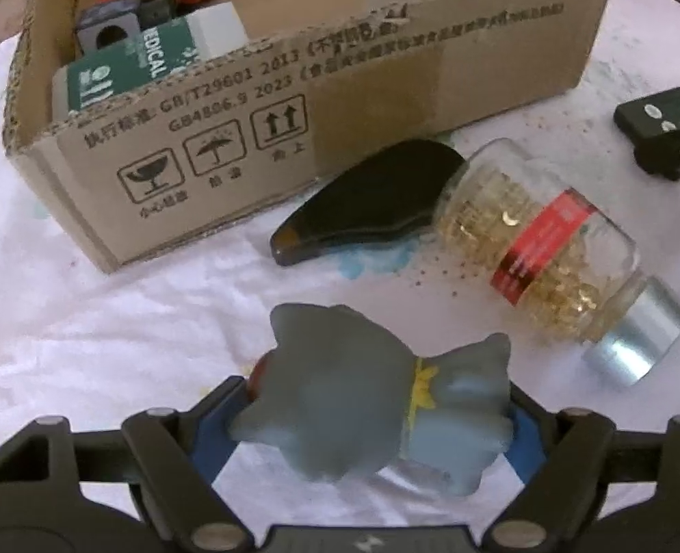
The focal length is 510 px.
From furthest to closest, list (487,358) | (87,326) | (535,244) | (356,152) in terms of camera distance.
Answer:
(356,152), (87,326), (535,244), (487,358)

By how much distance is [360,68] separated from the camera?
0.162 m

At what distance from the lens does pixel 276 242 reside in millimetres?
184

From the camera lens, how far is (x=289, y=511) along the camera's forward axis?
14.8 centimetres

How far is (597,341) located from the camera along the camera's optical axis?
0.144m

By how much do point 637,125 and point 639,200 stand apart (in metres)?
0.042

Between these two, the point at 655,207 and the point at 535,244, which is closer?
the point at 535,244

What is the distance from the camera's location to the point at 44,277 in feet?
0.619

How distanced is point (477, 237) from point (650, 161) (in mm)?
111

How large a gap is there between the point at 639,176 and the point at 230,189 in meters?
0.185

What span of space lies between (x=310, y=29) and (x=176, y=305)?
0.354 ft

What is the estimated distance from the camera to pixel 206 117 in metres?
0.150

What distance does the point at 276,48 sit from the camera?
5.49 inches

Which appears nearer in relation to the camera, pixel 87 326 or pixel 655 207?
pixel 87 326

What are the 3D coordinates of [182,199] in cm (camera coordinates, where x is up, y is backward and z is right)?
(2.7, -17.4, -5.6)

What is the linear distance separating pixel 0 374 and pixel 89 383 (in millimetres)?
43

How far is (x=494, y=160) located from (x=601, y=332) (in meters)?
0.066

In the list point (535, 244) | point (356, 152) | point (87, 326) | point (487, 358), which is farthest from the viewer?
point (356, 152)

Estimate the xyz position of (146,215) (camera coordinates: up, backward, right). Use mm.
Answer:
(21, -172, -69)

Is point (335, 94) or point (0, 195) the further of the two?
point (0, 195)

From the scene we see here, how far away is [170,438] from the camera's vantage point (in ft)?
0.288

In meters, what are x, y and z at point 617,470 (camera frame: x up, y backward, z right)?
(-0.038, -0.083, 0.053)

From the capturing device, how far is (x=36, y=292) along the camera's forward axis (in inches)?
7.28
